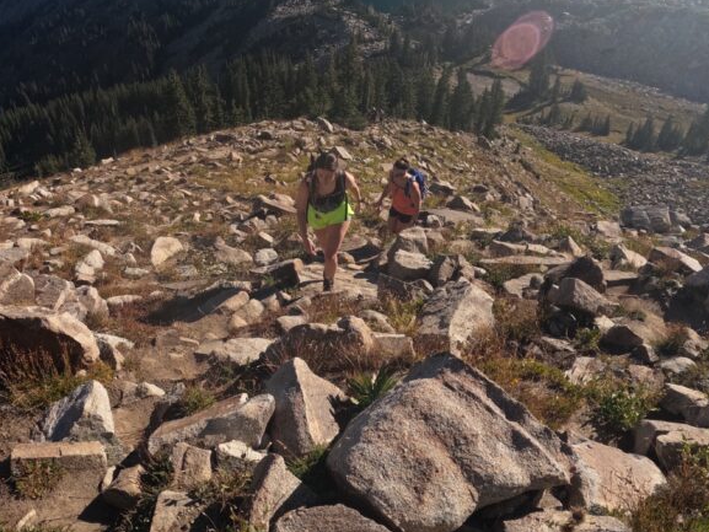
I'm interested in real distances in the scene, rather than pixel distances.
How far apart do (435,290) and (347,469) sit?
6379 mm

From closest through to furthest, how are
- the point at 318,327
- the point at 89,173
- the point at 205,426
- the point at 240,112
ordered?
the point at 205,426 → the point at 318,327 → the point at 89,173 → the point at 240,112

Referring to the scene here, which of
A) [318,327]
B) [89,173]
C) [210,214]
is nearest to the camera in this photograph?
[318,327]

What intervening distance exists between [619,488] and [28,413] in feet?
22.4

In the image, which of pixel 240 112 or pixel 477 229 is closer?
pixel 477 229

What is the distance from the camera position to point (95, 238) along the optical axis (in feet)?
47.7

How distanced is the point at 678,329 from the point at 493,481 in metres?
7.12

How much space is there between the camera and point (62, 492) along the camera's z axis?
5.56 m

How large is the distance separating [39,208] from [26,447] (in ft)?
43.9

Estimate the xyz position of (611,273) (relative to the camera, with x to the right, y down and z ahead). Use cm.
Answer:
(577, 12, 1331)

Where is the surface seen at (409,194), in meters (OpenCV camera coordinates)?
(1.34, -1.86, 14.30)

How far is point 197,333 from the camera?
9.43 m

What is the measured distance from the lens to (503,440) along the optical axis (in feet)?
18.7

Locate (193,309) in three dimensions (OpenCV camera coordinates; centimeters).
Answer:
(-312, 80, 1044)

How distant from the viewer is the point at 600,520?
550 cm

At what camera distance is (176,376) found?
798 centimetres

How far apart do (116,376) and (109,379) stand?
6.6 inches

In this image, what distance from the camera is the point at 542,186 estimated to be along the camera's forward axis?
4892 centimetres

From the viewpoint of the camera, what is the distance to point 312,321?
9745 mm

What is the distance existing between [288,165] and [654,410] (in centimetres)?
1998

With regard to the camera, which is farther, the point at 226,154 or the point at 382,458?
the point at 226,154

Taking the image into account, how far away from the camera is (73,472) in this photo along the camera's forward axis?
573 centimetres

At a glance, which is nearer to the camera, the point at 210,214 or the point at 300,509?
the point at 300,509
